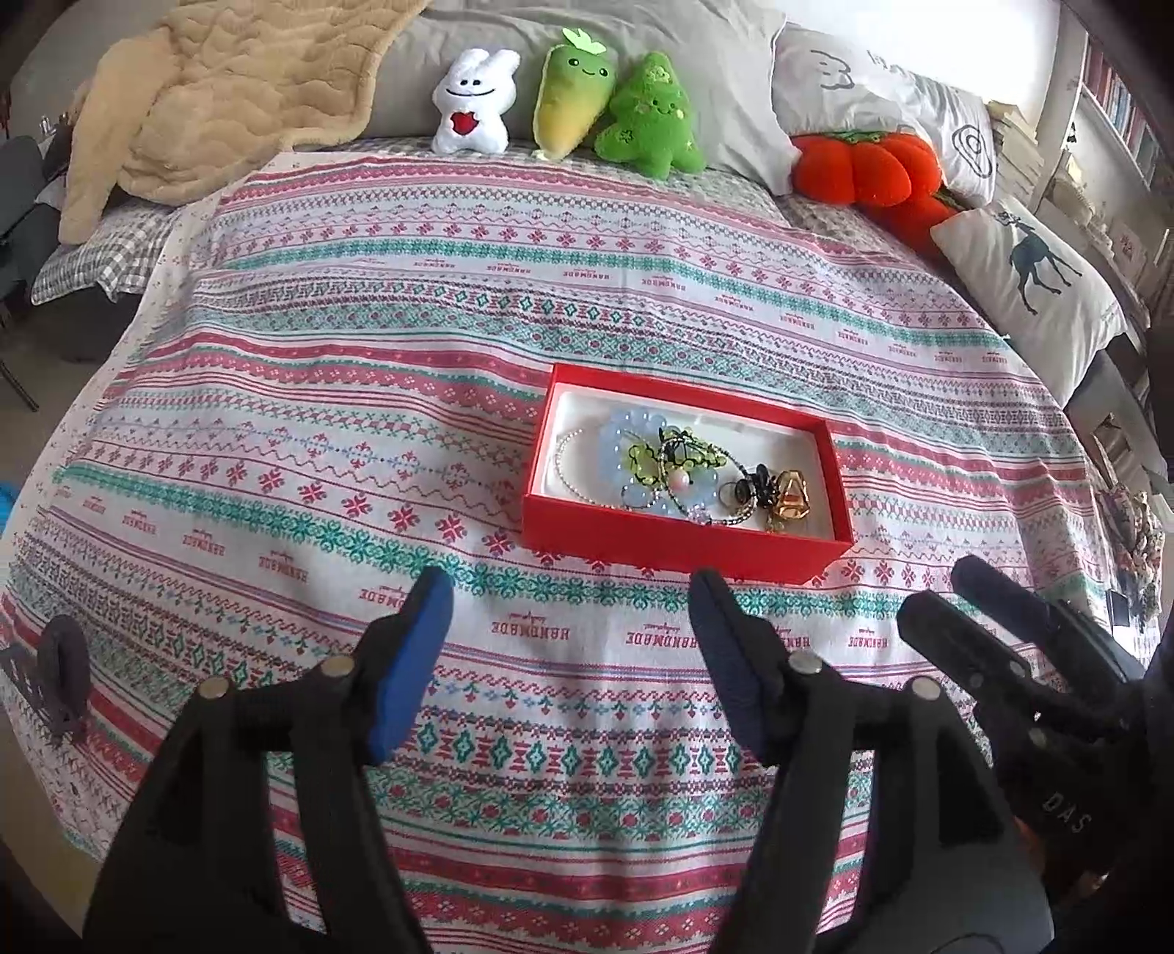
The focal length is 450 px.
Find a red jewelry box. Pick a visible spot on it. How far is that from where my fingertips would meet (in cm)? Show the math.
Where the fingertips would meet: at (566, 580), depth ≈ 13.1 cm
Red jewelry box: at (556, 525), depth ≈ 22.5 cm
Forward = object depth - fingertip depth = 22.5 - 13.1 = 9.4 cm
Right of the fingertips ≈ -0.5 cm
Down from the fingertips ≈ -0.4 cm
Straight-line distance = √(forward² + right² + down²) = √(9.4² + (-0.5)² + (-0.4)²) = 9.4 cm
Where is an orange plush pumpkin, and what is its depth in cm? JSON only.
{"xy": [882, 170], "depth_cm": 51.8}
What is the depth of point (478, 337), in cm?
31.4
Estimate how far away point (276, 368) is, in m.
0.29
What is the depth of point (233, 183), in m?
0.43
